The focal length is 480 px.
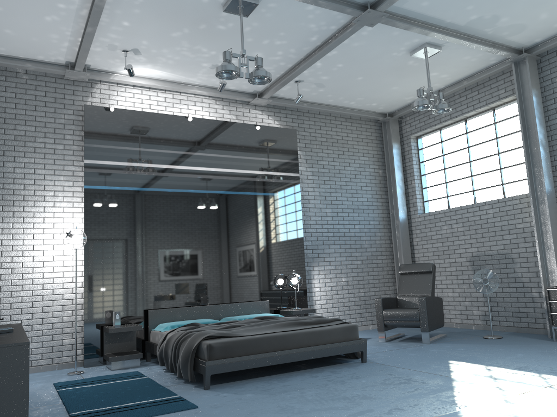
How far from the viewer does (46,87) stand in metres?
6.55

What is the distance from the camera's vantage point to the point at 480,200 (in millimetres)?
7933

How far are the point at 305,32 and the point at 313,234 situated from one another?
3.50 m

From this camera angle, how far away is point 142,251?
6686 millimetres

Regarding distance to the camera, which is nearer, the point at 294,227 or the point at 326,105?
the point at 294,227

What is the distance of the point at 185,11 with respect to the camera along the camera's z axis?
5388 mm

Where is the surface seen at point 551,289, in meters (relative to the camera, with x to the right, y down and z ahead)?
(3.47, 1.03, 6.12)

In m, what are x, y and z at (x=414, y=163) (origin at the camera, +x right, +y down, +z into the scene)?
(2.54, -0.85, 9.02)

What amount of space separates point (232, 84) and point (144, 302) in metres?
3.50

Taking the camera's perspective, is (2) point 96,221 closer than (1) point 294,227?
Yes

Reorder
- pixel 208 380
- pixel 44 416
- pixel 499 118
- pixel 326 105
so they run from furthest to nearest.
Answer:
pixel 326 105
pixel 499 118
pixel 208 380
pixel 44 416

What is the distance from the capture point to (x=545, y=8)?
5.78 meters

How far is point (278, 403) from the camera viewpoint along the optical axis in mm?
3853

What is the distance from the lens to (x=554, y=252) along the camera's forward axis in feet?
20.8

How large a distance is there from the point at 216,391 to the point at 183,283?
2681 millimetres

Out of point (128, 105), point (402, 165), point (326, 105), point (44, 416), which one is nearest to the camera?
point (44, 416)

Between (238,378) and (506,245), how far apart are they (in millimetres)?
4662

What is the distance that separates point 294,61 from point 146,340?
14.3ft

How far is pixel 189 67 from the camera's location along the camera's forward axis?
22.3ft

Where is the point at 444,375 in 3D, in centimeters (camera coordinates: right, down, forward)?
(155, 156, 451)

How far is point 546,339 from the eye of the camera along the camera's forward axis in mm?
6289

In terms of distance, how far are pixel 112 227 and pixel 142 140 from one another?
1.34 meters

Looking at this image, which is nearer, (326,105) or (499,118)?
(499,118)
